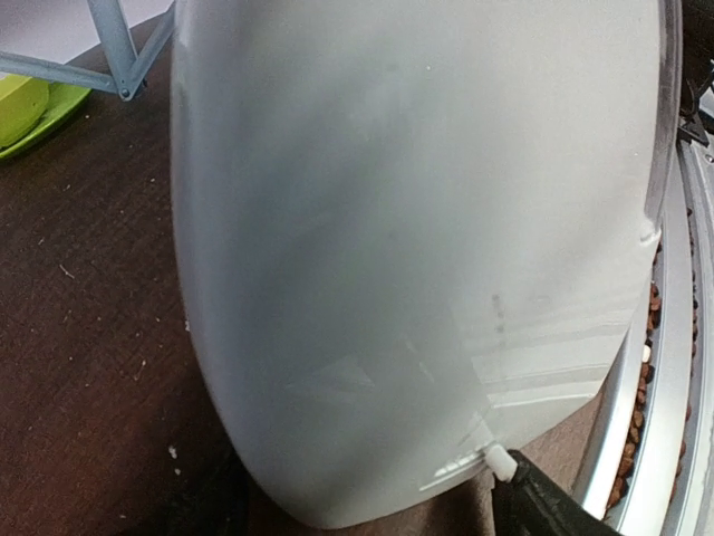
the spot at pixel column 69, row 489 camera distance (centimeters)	9.5
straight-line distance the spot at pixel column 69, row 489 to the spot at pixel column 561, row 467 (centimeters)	18.0
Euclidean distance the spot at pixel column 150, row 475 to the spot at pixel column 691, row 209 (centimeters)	33.1
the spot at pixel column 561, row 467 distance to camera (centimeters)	10.8
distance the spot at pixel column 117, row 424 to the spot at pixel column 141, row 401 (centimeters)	1.4
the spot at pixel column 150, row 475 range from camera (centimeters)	10.3
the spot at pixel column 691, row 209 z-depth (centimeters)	18.9
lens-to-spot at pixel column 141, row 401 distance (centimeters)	11.9
